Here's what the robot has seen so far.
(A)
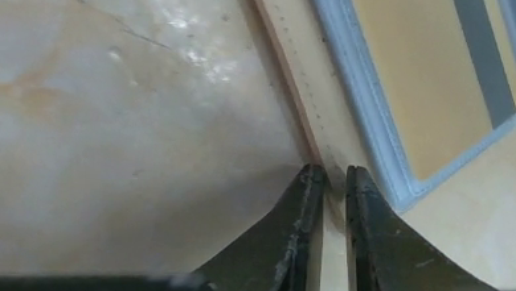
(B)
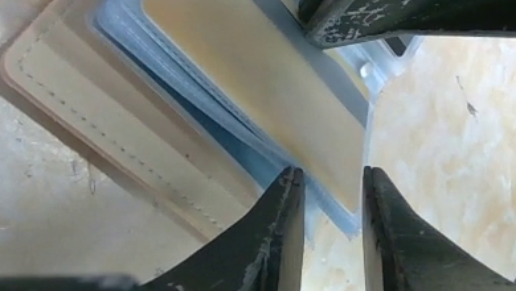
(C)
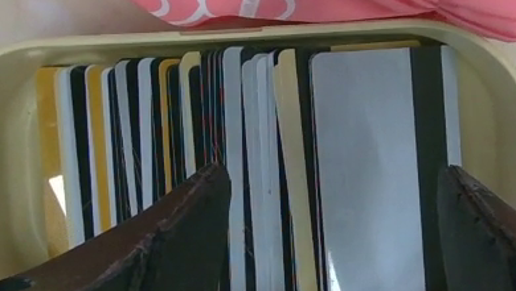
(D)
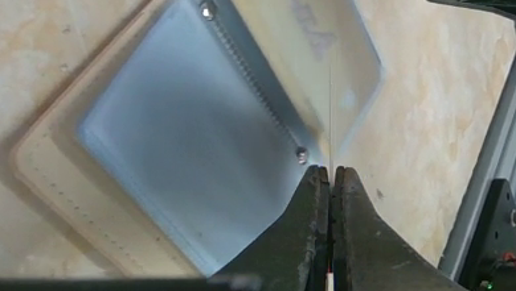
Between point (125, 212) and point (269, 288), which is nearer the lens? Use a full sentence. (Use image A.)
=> Comparing point (269, 288) and point (125, 212), the smaller distance from the camera belongs to point (269, 288).
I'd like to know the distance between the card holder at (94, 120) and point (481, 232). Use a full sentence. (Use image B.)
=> Taking depth into account, the card holder at (94, 120) and point (481, 232) are 18.5 cm apart.
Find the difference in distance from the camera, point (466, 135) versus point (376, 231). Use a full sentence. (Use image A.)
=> Seen from the camera, point (466, 135) lies further off than point (376, 231) by about 6.5 cm.
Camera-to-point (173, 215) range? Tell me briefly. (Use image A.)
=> The depth at point (173, 215) is 14.1 cm.
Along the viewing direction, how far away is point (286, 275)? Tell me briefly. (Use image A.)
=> Point (286, 275) lies at roughly 8.2 cm from the camera.
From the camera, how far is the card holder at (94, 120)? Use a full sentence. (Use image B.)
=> The camera sees the card holder at (94, 120) at a depth of 14.4 cm.
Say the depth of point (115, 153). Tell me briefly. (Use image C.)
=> The camera is separated from point (115, 153) by 19.7 cm.
